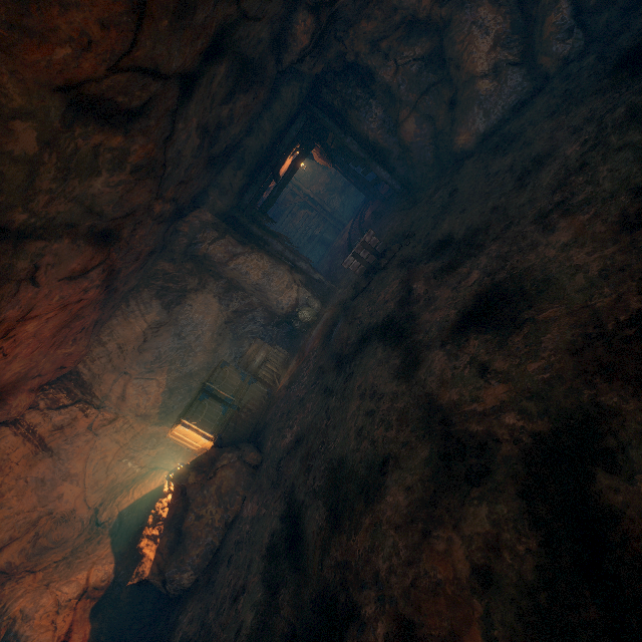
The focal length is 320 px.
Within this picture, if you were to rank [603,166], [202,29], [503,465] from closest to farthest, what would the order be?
1. [503,465]
2. [603,166]
3. [202,29]

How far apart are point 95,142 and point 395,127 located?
8.68 meters

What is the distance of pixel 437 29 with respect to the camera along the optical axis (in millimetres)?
7770

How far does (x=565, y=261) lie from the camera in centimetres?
324

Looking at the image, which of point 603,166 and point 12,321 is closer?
point 603,166

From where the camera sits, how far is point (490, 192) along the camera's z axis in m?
5.66

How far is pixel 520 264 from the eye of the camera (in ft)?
12.6

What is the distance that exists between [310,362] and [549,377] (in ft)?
20.2

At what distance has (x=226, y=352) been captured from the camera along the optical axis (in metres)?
11.7

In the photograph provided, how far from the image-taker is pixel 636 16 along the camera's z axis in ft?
17.0

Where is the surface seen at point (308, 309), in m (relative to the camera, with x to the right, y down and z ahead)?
(-0.41, -0.38, 10.61)

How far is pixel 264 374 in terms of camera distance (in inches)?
384

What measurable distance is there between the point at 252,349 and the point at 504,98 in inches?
353

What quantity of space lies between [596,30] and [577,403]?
769cm

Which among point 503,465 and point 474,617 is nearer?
point 474,617

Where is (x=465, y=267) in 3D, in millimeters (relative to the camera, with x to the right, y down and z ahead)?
(2154, -797, 4770)

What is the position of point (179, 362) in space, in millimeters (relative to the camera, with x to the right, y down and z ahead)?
(-4771, 1399, 10789)

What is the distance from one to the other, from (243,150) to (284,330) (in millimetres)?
6128

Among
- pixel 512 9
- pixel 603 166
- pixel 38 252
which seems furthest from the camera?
pixel 512 9

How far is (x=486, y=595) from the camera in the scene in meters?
2.05

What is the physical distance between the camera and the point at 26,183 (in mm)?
3457

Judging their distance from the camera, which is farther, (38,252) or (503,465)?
(38,252)

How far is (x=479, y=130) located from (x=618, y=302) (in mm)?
6508
